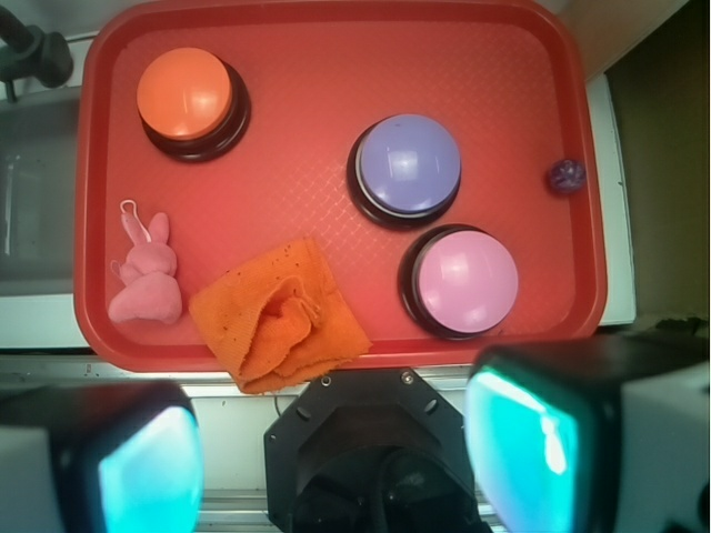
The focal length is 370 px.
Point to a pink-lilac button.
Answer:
(467,279)

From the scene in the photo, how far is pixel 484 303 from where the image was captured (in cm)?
23.5

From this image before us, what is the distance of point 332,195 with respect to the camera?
28.0 centimetres

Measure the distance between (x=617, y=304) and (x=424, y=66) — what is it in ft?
0.826

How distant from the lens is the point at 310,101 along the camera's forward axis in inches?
11.31

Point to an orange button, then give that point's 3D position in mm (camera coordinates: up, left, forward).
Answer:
(186, 93), at (122, 104, 245)

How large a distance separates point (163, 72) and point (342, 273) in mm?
188

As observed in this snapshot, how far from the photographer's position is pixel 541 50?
29.4cm

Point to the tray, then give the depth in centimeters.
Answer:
(323, 67), 29.0 centimeters

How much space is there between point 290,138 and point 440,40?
0.151 metres

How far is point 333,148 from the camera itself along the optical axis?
285mm

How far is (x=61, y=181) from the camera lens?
28.2 cm

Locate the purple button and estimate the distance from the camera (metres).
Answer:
(410, 166), 0.254 metres

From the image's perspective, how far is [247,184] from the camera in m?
0.278

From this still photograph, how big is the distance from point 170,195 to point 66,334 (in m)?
0.138

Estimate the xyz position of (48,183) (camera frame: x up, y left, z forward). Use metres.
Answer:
(0.072, 0.237, 0.282)

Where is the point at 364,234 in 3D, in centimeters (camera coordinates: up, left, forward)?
(2.8, -2.1, 27.8)

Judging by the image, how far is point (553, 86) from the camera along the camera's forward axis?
11.54 inches
